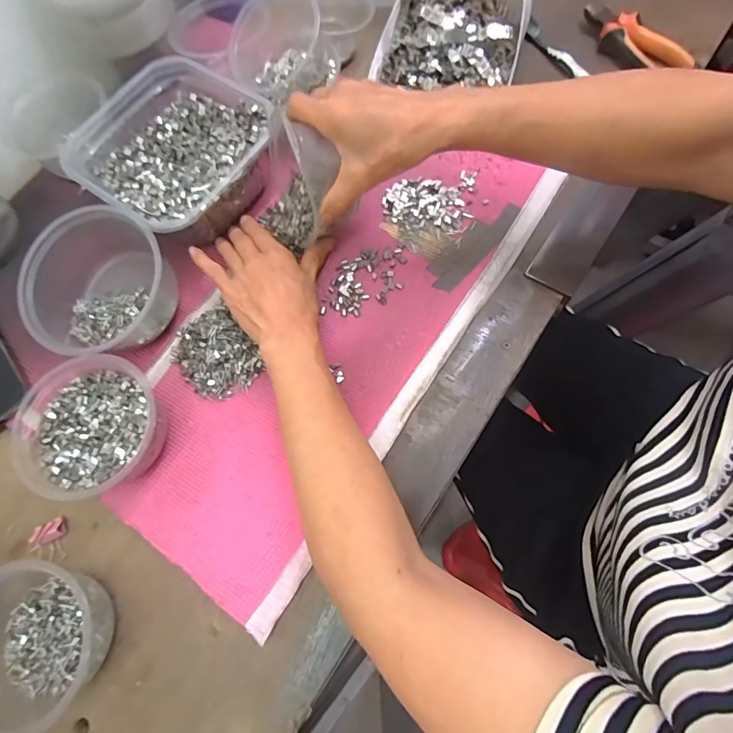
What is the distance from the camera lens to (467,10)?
469 millimetres

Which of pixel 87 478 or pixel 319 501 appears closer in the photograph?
pixel 319 501

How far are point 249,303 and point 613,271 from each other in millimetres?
1148

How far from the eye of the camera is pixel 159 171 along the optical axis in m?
0.46

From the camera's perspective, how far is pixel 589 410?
1.867 feet

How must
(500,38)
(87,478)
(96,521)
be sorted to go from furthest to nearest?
(500,38), (96,521), (87,478)

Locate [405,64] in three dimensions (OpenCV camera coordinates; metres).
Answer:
(0.044, -0.340, 0.488)

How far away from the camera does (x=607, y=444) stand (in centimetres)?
55.3

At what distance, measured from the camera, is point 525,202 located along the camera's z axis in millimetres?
444

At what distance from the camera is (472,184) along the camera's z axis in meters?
0.46

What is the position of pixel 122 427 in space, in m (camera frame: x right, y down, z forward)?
(-0.203, 0.050, 0.359)

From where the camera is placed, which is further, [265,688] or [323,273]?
[323,273]

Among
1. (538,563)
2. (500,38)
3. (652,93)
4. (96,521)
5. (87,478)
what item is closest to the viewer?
(652,93)

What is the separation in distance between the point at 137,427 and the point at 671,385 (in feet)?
1.91

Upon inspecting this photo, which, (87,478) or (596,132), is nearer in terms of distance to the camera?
(596,132)

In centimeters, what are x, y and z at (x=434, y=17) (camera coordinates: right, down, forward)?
(7.4, -37.9, 47.0)

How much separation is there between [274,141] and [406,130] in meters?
0.15

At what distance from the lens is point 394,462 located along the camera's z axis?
1.257 ft

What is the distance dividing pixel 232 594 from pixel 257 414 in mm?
150

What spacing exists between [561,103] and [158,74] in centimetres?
40.4

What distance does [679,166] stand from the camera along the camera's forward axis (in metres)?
0.31

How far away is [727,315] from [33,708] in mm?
1364

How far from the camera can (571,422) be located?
0.58 m
